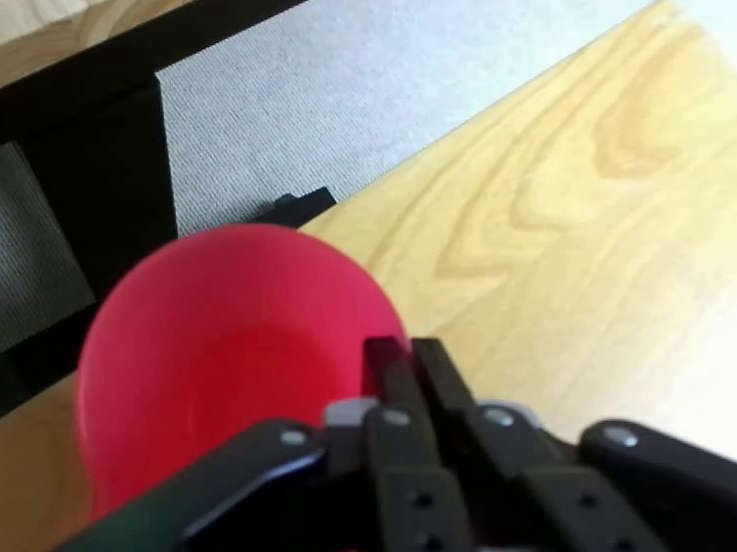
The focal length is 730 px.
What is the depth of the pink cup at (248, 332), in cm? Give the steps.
Actual size: about 7.9 cm
Opposite edges: (76, 404), (372, 281)
Size in pixels = sqrt((372 - 76)^2 + (404 - 281)^2) = 321 px
Distance from the camera = focal length * actual size / size in pixels = 730 * 7.9 / 321 = 18.0 cm
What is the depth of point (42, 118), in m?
0.432
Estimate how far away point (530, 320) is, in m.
0.294
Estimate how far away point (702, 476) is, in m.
0.109
